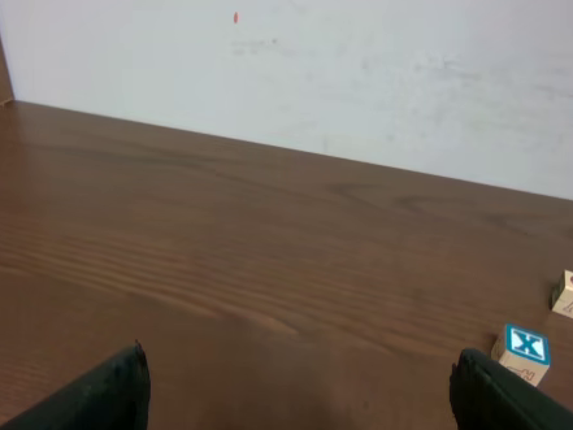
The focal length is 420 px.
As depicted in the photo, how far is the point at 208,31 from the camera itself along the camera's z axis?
0.561m

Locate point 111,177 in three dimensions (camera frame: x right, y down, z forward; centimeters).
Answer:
(-20.4, -4.4, 49.9)

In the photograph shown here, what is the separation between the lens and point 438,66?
52.3cm

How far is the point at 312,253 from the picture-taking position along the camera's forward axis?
41.0cm

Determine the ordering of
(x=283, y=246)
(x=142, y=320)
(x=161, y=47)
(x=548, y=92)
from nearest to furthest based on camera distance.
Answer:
(x=142, y=320) → (x=283, y=246) → (x=548, y=92) → (x=161, y=47)

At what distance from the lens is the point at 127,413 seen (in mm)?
87

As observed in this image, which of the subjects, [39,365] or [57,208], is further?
[57,208]

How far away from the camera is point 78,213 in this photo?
0.430 m

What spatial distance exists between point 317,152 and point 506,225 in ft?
0.881

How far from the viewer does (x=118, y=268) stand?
366 mm

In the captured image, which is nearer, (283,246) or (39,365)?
(39,365)

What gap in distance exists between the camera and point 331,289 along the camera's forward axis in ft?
1.207

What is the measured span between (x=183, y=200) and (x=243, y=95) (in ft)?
0.661

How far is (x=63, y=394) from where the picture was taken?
0.070 m

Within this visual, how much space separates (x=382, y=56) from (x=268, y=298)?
0.352 m

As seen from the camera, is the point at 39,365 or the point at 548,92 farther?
the point at 548,92

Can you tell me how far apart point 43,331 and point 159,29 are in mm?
430

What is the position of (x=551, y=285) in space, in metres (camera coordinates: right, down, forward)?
(0.260, 0.069, 0.401)

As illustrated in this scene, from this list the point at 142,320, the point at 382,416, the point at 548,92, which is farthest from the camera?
the point at 548,92

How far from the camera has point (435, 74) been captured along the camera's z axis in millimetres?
528

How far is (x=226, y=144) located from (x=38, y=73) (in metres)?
0.311

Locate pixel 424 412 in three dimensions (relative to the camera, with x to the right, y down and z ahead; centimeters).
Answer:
(9.1, 13.1, 27.2)

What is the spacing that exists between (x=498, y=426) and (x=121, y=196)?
45.0cm
